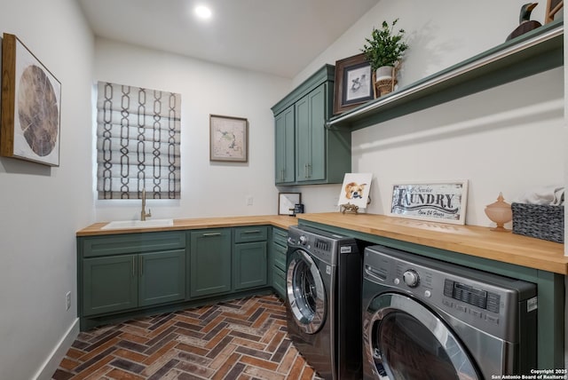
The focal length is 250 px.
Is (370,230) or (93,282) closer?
(370,230)

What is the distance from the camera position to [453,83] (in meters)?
1.60

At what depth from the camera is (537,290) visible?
0.82 meters

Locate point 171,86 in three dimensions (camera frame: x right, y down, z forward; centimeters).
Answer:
(-137, -126, 303)

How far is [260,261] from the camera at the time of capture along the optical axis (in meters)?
2.88

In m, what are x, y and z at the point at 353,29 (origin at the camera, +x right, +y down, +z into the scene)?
(0.71, -1.63, 2.54)

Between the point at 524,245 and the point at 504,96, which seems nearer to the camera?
the point at 524,245

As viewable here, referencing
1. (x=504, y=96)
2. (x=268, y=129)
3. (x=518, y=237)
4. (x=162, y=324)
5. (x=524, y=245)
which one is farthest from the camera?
(x=268, y=129)

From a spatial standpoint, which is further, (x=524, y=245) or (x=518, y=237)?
(x=518, y=237)

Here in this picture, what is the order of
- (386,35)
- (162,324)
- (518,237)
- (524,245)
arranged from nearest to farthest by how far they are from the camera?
(524,245) → (518,237) → (386,35) → (162,324)

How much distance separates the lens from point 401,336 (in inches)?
46.5

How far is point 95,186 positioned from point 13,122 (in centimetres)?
160

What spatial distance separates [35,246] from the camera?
1.51 m

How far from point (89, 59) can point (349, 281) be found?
3203mm

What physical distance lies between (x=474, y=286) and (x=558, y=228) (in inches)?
20.3

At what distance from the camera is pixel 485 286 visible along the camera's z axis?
0.84 metres

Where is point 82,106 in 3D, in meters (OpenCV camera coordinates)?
(-1.91, -0.80, 2.36)

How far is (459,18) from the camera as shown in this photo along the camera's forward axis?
1.64 meters

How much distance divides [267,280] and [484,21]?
288 cm

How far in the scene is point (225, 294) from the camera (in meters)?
2.78

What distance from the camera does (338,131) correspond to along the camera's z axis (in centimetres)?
250

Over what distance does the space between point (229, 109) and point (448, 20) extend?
2.48m

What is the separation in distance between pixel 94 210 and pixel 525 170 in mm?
3613
